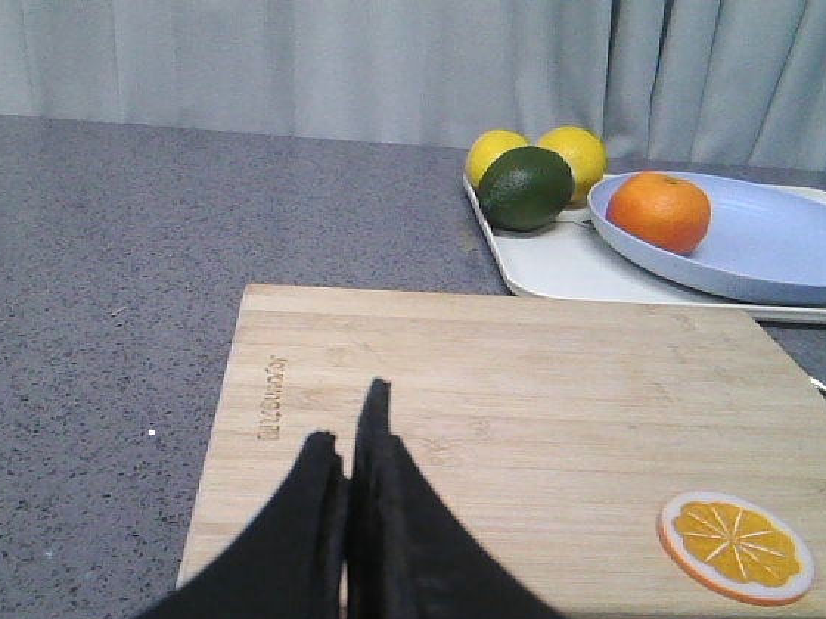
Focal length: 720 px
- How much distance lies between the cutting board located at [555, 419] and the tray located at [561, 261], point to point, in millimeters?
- 233 millimeters.
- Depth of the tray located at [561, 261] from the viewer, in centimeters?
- 56.7 centimeters.
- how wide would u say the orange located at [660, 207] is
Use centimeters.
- 7.1 centimeters.
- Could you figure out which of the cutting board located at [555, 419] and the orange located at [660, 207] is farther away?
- The orange.
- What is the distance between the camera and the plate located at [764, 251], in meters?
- 0.615 meters.
